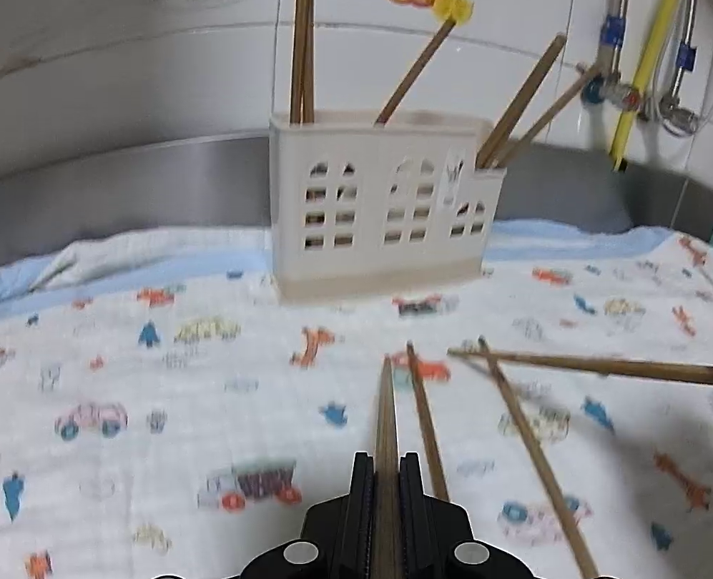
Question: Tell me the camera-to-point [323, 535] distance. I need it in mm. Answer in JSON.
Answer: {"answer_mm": 85}

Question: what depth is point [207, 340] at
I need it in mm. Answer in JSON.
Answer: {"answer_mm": 305}

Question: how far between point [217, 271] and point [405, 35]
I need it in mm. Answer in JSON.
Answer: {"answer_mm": 299}

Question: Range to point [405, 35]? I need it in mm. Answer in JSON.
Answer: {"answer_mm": 398}

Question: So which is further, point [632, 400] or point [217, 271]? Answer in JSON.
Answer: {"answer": "point [217, 271]"}

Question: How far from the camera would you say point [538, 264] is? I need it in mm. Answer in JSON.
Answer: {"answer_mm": 447}

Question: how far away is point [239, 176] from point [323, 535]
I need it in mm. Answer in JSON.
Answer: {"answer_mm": 373}

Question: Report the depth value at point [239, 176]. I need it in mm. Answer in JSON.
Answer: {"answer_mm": 404}

